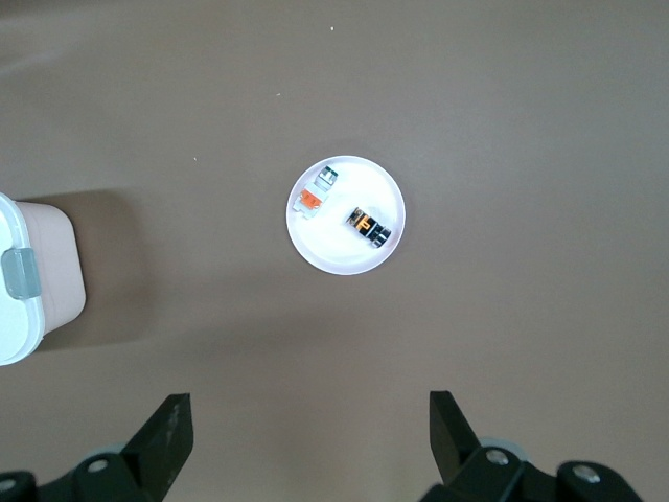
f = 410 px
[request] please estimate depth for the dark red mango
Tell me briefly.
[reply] I can't tell, because I don't see any dark red mango.
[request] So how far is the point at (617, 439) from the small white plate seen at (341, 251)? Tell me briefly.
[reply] Roughly 559 mm in a straight line.
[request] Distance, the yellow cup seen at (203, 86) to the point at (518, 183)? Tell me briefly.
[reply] I can't answer that: there isn't a yellow cup in the photo.
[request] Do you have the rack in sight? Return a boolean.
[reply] False
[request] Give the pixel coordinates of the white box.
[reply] (16, 303)
